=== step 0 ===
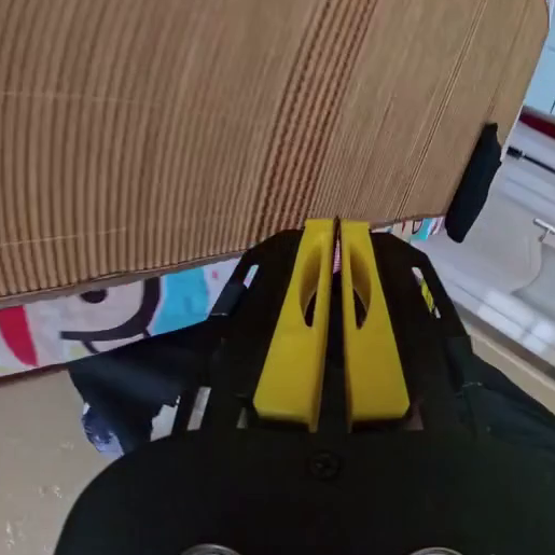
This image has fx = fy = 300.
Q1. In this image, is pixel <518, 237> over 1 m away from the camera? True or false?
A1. True.

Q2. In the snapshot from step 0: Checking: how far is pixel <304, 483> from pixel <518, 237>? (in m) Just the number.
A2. 2.52

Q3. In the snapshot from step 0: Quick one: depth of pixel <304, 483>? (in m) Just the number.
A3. 0.05

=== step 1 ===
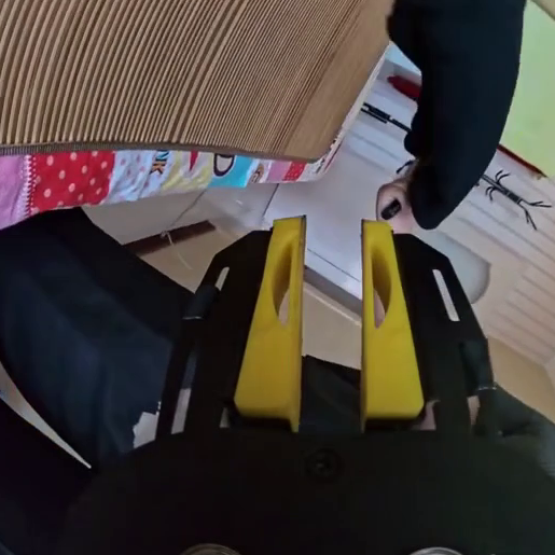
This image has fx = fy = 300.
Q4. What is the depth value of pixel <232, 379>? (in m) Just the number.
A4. 0.07

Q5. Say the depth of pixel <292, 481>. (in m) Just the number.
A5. 0.05

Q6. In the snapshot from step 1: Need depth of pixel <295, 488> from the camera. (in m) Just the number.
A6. 0.05

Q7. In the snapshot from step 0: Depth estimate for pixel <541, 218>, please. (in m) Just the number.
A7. 1.62

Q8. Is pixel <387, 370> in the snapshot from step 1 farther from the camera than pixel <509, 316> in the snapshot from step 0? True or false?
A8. False.

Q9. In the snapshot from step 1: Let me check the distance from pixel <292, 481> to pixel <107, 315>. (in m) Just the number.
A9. 0.30

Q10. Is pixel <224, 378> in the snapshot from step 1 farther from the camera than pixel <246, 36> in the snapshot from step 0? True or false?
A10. False.

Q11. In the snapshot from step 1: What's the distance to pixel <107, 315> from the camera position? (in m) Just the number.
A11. 0.30

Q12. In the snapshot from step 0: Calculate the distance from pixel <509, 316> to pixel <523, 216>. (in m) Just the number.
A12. 0.85

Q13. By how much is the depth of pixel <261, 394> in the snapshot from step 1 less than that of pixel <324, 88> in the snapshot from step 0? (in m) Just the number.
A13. 0.20

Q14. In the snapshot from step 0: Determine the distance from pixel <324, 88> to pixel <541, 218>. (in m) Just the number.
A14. 2.28

